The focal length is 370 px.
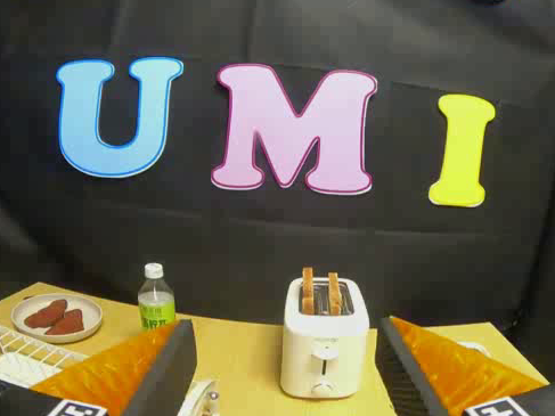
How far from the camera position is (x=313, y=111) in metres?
0.742

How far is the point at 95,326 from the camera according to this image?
0.622m

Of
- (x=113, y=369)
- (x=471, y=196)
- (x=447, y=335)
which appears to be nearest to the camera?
(x=113, y=369)

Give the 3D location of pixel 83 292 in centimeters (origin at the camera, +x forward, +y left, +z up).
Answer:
(84.0, 49.2, -25.4)

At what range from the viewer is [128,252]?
81.0cm

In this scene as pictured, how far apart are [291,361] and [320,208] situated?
0.396 meters

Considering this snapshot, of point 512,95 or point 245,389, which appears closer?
point 245,389

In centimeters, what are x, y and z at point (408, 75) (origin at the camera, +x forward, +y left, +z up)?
(72.7, -28.4, 32.6)

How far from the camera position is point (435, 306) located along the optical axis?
83.5 centimetres

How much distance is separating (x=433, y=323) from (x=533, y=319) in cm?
33.4

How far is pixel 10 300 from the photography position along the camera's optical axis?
671mm

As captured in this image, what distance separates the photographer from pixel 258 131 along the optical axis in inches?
29.55

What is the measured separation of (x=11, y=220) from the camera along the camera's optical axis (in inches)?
31.81

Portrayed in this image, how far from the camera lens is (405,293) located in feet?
2.714

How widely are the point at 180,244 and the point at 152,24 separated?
0.568m

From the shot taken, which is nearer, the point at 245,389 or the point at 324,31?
the point at 245,389

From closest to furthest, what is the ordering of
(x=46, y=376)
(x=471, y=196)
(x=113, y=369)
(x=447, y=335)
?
(x=113, y=369) < (x=46, y=376) < (x=447, y=335) < (x=471, y=196)

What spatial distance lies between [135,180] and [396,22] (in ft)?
2.313

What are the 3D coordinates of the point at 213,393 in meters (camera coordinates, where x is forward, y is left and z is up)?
(0.429, 0.086, -0.281)

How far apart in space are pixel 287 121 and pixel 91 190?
47.6 centimetres

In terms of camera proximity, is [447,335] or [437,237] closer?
[447,335]

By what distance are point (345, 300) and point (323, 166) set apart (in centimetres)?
33.0

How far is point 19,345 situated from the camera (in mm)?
478
